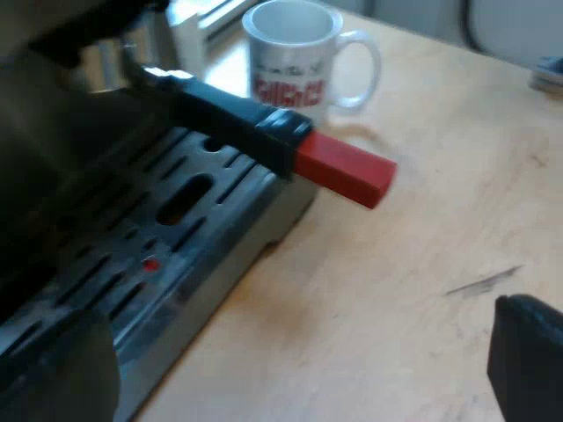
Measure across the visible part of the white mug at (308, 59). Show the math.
Actual size ≈ 13.2 cm
Opposite edges: (245, 33), (375, 88)
Size in pixels = √((375 − 245)² + (88 − 33)²) = 141 px
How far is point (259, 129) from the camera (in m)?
0.253
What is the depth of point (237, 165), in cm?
38.6
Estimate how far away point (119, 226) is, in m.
0.344
